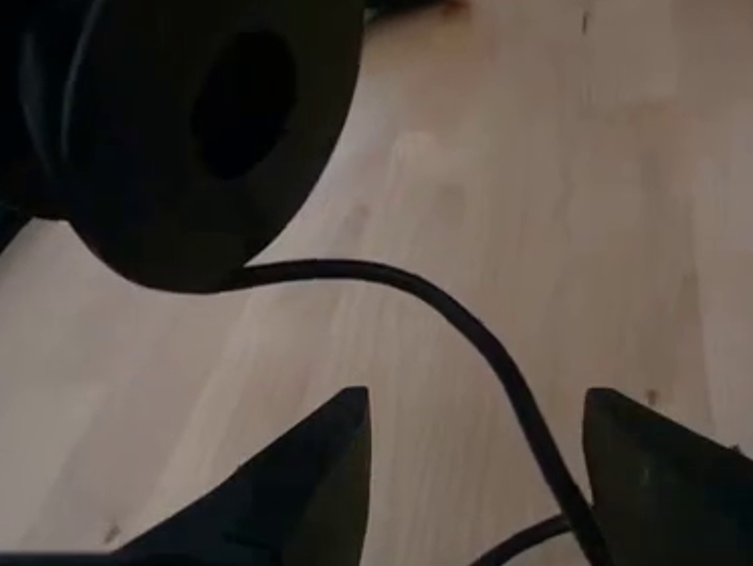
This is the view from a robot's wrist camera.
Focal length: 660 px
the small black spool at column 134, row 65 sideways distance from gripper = left by 4.9 cm
